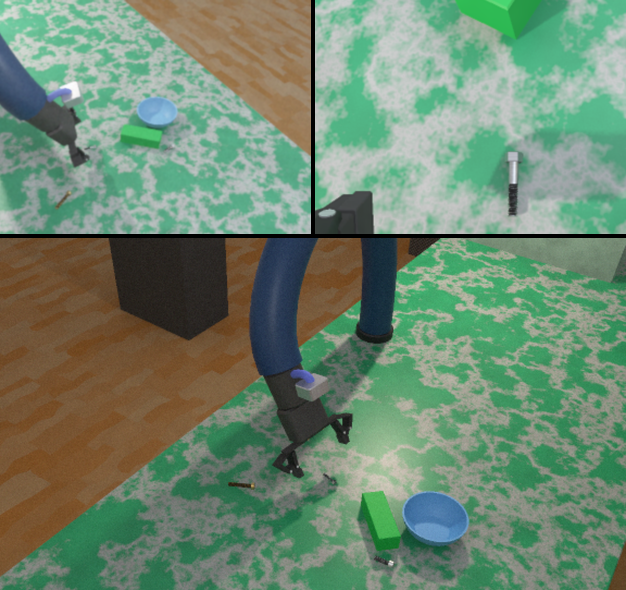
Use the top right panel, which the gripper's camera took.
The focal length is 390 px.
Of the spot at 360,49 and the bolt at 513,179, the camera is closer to the bolt at 513,179.
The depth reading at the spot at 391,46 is 232 mm.
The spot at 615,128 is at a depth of 187 mm.
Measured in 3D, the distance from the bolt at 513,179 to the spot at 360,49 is 117 mm.
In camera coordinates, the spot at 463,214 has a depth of 194 mm.
